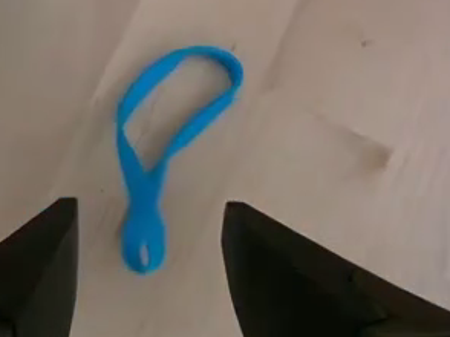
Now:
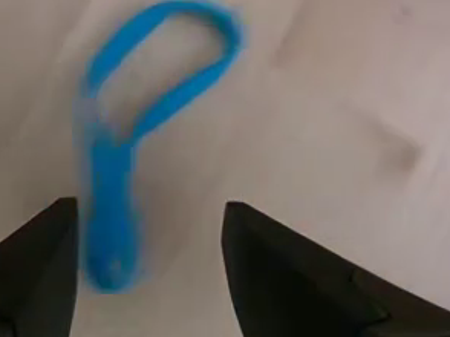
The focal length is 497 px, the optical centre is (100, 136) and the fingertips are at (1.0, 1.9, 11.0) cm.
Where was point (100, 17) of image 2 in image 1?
[127, 62]
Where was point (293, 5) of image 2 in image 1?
[277, 43]
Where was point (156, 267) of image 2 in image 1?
[178, 255]
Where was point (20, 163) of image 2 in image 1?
[69, 180]
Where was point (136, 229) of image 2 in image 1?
[161, 223]
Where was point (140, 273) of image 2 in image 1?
[165, 259]
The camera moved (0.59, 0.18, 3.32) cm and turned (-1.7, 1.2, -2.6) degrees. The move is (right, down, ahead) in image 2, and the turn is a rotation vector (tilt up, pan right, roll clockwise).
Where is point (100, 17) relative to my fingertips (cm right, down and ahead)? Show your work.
Same point in image 1: (127, 62)
Lens distortion: small
Corrected for the turn = (127, 62) rotated by (1.7, -1.2, 2.6) degrees = (120, 48)
Parallax in y = 48 - 17 = 31 px
Pixels from centre = 48 - 136 = -88 px
Depth = (focal length · move down - pixels from centre · move ahead) / parallax = (497 · 0.18 - (-88) · 3.32) / 31 = (89.46 - (-292.16)) / 31 = 381.62 / 31 = 12.3 cm
Right of the camera = (x - centre x) · depth / focal length = (100 - 100) · 12.3 / 497 = 0.0 cm
Down from the camera = (y - centre y) · depth / focal length = (17 - 136) · 12.3 / 497 = -2.9 cm
From the fingertips = (right, down, depth) - fingertips = (0.0, -2.9, 12.3) - (1.0, 1.9, 11.0) = (-1.0, -4.8, 1.3) cm
Is that point where the fingertips would close? no
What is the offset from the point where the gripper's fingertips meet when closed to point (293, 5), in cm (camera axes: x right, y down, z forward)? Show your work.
Same point in image 1: (277, 43)
Lens distortion: small
Corrected for the turn = (277, 43) rotated by (1.7, -1.2, 2.6) degrees = (271, 36)
Parallax in y = 36 - 5 = 31 px
Pixels from centre = 36 - 136 = -100 px
Depth = (focal length · move down - pixels from centre · move ahead) / parallax = (497 · 0.18 - (-100) · 3.32) / 31 = (89.46 - (-332)) / 31 = 421.46 / 31 = 13.6 cm
Right of the camera = (x - centre x) · depth / focal length = (293 - 100) · 13.6 / 497 = 5.3 cm
Down from the camera = (y - centre y) · depth / focal length = (5 - 136) · 13.6 / 497 = -3.6 cm
From the fingertips = (right, down, depth) - fingertips = (5.3, -3.6, 13.6) - (1.0, 1.9, 11.0) = (4.3, -5.5, 2.6) cm
Is that point where the fingertips would close? no
